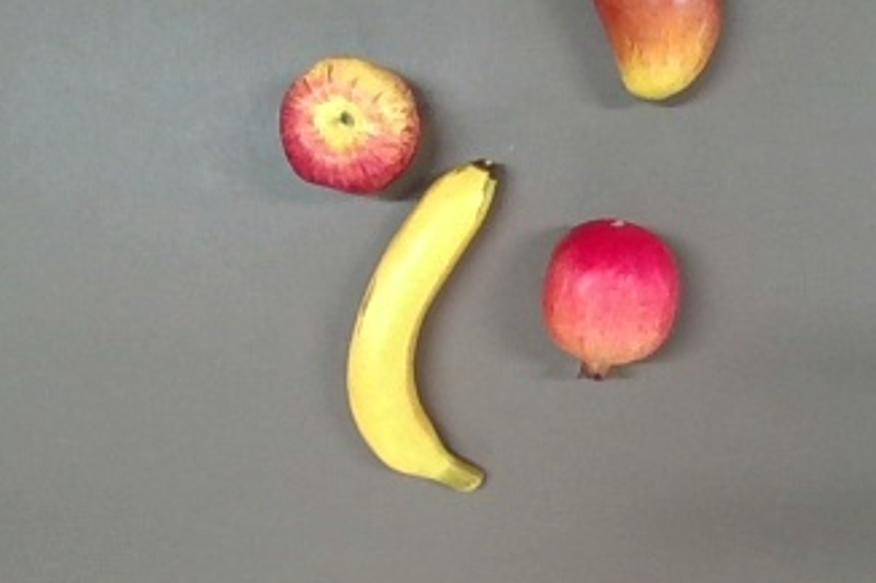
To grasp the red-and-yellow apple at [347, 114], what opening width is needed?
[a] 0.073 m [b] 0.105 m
[a]
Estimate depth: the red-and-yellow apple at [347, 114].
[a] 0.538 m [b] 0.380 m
[a]
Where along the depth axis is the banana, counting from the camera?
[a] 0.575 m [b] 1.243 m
[a]
